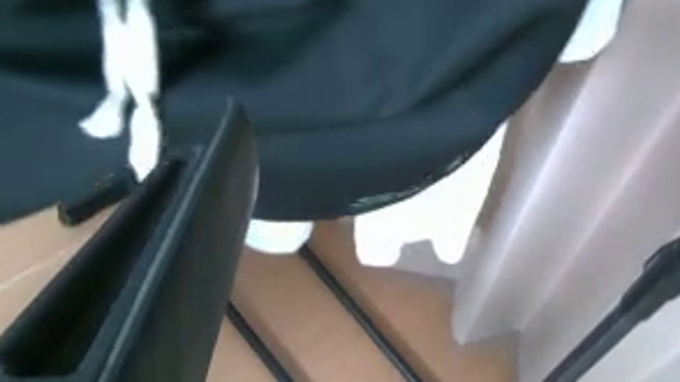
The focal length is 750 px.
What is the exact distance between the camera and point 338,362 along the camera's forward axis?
1.254 m

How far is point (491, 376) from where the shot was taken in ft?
4.123

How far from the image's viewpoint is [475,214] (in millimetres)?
899

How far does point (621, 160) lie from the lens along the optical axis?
2.737 ft

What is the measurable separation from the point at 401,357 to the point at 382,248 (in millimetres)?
373

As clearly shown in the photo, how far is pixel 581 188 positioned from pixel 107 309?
2.756ft

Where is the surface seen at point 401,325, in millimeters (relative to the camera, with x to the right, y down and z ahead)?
(108, 229, 1296)

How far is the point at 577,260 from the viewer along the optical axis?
3.345 feet

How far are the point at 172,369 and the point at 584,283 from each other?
95.7cm

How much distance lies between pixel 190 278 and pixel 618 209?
0.862 meters

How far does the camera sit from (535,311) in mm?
1182

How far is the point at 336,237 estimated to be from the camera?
1372mm

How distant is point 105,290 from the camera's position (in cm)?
11.0

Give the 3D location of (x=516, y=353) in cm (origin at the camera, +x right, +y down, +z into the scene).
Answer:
(30.6, 28.0, 127.3)

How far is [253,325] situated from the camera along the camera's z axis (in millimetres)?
1272

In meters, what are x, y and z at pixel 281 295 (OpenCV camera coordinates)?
(-0.093, 0.174, 1.307)
